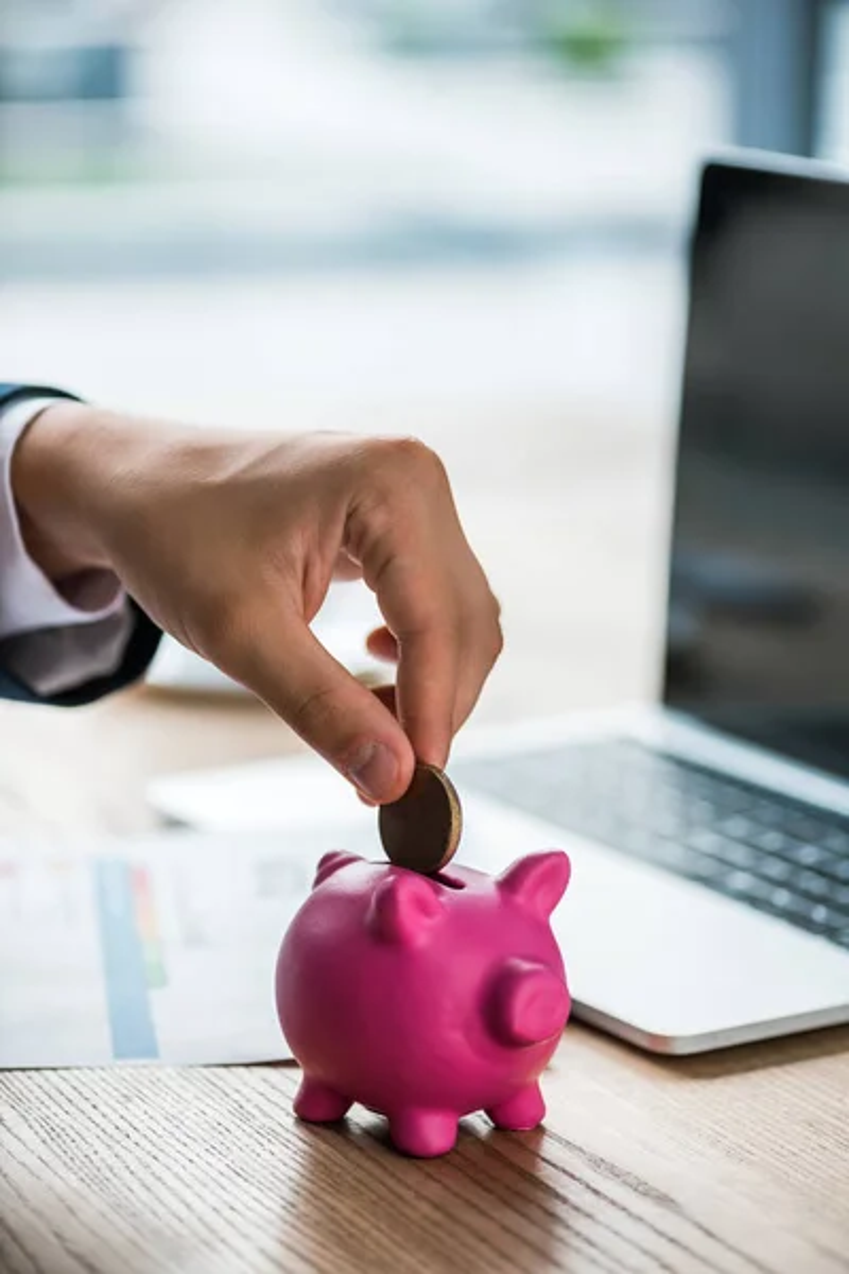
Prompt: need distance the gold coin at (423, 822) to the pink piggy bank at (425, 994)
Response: 5.4 centimetres

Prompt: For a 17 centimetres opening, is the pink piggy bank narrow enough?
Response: Yes

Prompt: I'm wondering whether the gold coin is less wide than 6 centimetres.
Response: Yes

